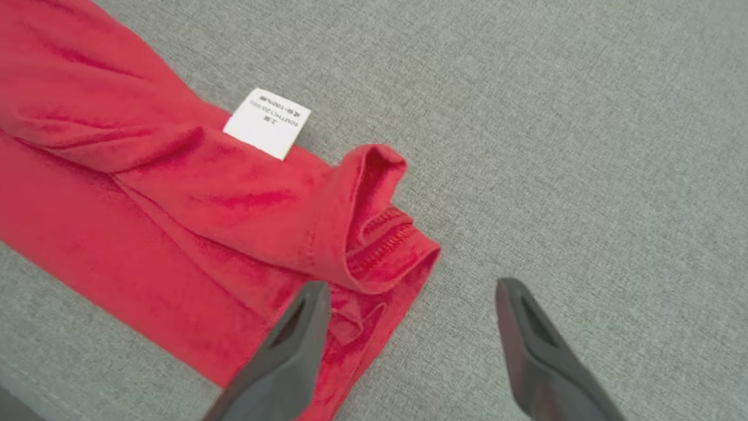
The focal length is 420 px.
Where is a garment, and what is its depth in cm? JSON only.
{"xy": [64, 123], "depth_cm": 16.5}
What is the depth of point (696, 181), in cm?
22.8
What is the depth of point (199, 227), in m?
0.17
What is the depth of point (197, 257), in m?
0.17
